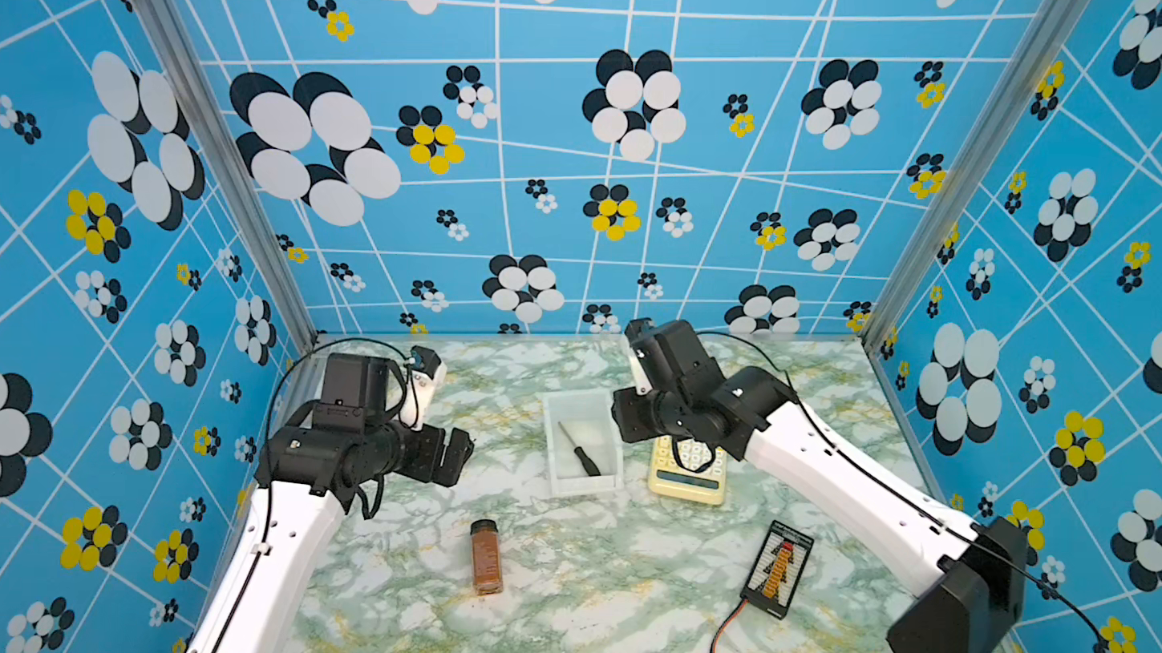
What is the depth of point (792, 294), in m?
1.19
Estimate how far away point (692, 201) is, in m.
1.03
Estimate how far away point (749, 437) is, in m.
0.54
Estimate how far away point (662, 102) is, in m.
0.90
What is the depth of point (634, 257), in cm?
112.1
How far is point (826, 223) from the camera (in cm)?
106.1
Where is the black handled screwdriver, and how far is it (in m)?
(589, 465), 1.018 m
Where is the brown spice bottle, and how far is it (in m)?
(486, 540), 0.910 m
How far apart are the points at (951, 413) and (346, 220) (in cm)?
112.0
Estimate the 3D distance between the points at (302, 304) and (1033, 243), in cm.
124.8
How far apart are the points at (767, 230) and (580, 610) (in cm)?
73.9
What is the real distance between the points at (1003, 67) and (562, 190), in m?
0.67
